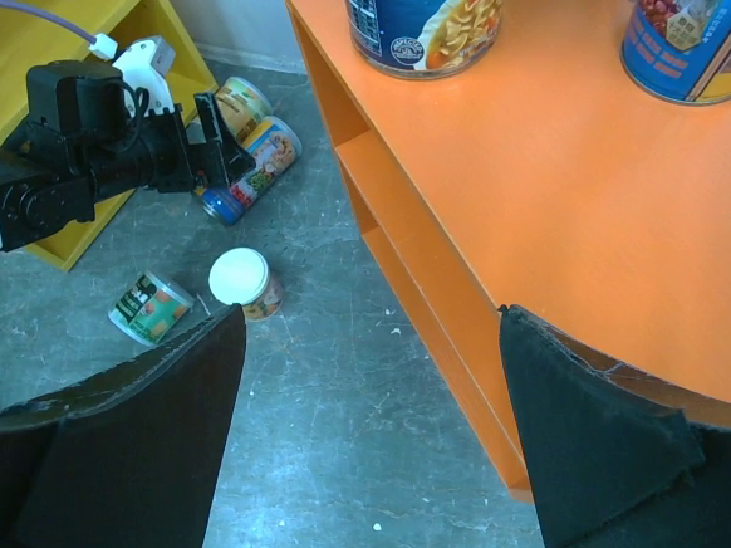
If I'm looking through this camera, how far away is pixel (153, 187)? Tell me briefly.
Close to 567 mm.
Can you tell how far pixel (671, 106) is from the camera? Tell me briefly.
Close to 233 mm.
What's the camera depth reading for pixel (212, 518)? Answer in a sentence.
I'd estimate 516 mm.
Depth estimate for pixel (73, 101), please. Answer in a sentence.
Pixel (73, 101) sits about 395 mm away.
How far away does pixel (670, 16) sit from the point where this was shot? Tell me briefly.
Roughly 206 mm from the viewpoint.
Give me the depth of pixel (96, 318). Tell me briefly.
Looks like 626 mm.
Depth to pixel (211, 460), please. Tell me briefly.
Roughly 121 mm.
